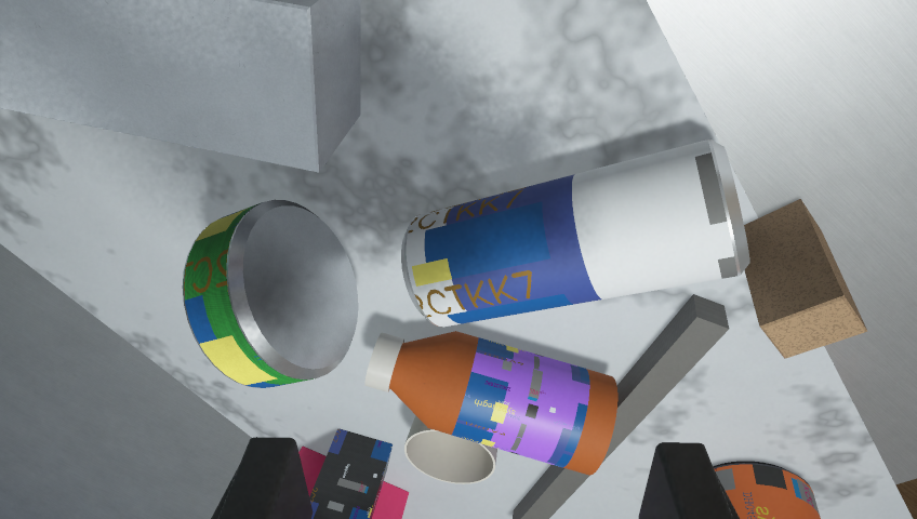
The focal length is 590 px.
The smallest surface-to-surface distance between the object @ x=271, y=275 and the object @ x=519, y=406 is 0.014 metres.
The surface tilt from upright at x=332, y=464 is 0 degrees.
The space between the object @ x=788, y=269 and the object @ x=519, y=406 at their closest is 0.091 metres.
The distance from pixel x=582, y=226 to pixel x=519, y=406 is 0.115 metres.
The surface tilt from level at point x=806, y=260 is 90 degrees.
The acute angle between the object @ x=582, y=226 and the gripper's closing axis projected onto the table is 23 degrees.
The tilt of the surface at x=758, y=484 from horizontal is 90 degrees.
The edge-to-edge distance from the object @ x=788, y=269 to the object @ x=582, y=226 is 0.005 metres.
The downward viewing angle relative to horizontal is 49 degrees.
